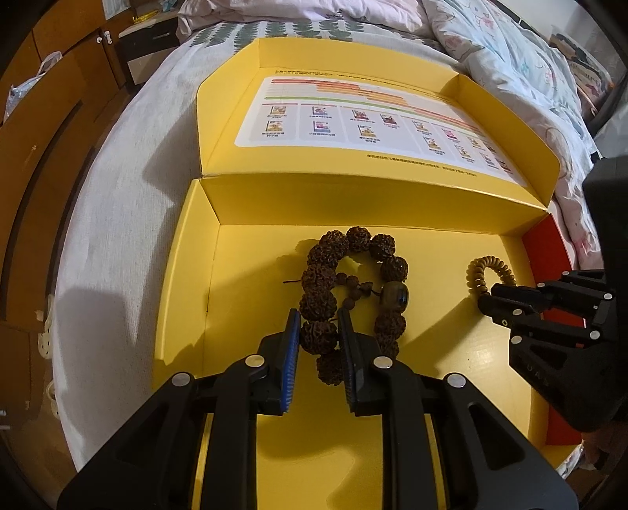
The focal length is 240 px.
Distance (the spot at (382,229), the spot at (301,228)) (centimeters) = 6.3
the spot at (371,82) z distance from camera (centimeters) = 25.6
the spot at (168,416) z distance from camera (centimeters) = 4.6
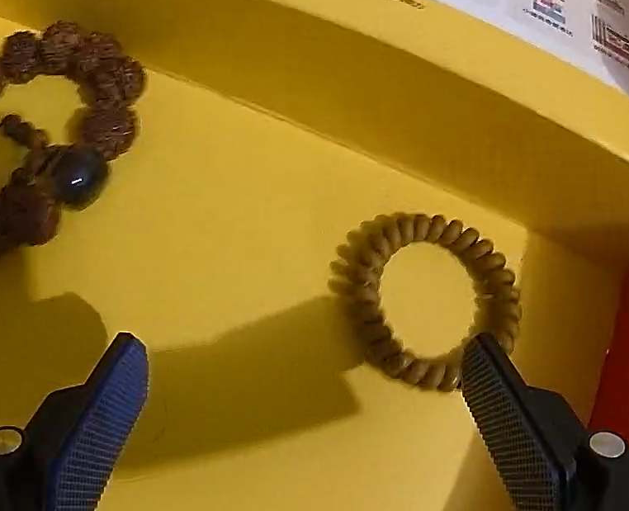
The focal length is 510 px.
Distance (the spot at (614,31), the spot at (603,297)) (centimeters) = 9.6
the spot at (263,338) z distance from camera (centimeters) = 14.9
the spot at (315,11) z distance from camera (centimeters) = 12.9
